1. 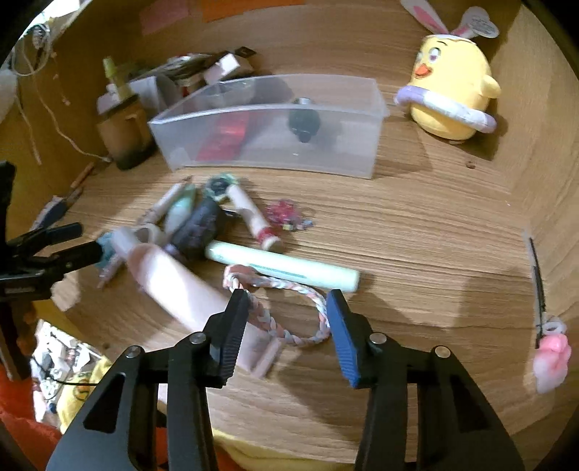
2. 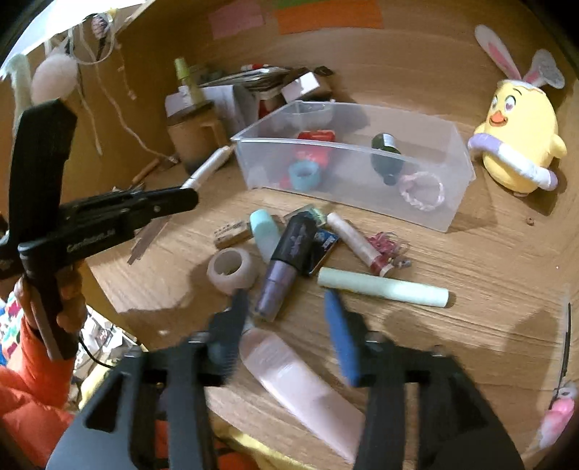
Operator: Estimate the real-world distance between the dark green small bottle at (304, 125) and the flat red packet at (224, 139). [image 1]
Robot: Roughly 8.8cm.
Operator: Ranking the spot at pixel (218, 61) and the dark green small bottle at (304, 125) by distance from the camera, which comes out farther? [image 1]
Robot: The spot at pixel (218, 61).
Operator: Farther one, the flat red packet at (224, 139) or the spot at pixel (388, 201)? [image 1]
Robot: The flat red packet at (224, 139).
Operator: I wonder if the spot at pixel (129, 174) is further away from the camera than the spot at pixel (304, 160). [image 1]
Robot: Yes.
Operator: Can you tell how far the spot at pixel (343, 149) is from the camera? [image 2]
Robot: Roughly 18.6cm.
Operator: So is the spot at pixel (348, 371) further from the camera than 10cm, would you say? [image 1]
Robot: No.
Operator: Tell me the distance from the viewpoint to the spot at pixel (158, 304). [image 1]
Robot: Roughly 14.7cm.
